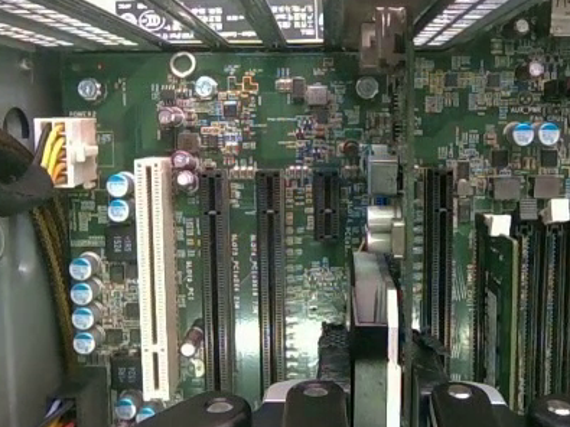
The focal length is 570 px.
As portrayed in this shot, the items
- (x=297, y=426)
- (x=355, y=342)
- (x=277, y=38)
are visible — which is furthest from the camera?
(x=277, y=38)

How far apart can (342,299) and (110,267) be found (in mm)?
86

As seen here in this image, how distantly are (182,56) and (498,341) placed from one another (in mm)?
155

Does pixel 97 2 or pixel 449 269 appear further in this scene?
pixel 449 269

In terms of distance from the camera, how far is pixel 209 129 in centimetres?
21.0

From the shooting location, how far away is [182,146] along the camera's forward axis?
0.210m

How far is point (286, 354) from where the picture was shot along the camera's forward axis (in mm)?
220

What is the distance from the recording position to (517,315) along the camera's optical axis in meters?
0.189

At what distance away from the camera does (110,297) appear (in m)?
0.220

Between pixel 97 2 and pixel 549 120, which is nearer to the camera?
pixel 97 2

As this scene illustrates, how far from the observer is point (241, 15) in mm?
144

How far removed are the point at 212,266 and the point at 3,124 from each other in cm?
8.4

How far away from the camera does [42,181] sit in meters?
0.177

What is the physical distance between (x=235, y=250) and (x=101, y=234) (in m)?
0.049

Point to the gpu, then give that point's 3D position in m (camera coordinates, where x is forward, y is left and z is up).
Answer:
(375,393), at (0.130, -0.021, -0.040)

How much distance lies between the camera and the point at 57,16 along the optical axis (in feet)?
0.473

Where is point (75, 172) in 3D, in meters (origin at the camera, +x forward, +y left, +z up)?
(0.196, 0.069, 0.014)

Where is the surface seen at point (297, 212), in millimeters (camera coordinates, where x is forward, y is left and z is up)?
(212, -5, 0)
